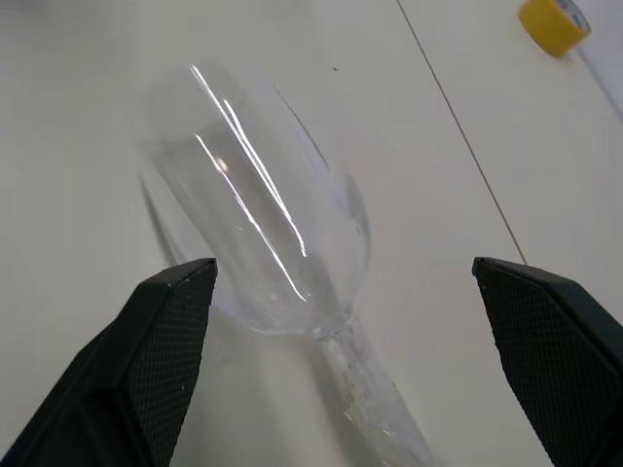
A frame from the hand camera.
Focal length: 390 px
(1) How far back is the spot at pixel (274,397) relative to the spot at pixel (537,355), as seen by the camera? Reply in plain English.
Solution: The spot at pixel (274,397) is farther by 0.073 metres.
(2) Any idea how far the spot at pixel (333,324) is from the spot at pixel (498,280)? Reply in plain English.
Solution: Close to 0.091 metres.
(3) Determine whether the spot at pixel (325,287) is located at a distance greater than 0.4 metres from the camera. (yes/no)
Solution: no
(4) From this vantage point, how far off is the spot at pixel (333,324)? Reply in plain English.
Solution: Its depth is about 0.169 metres.
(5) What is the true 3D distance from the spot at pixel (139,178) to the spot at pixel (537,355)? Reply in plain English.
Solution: Best guess: 0.151 metres.
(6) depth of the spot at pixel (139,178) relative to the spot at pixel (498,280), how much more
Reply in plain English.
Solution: By about 0.070 metres.
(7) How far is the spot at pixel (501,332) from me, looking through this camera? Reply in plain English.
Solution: Approximately 0.090 metres.
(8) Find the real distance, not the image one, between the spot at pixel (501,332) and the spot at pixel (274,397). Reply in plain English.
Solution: I get 0.092 metres.
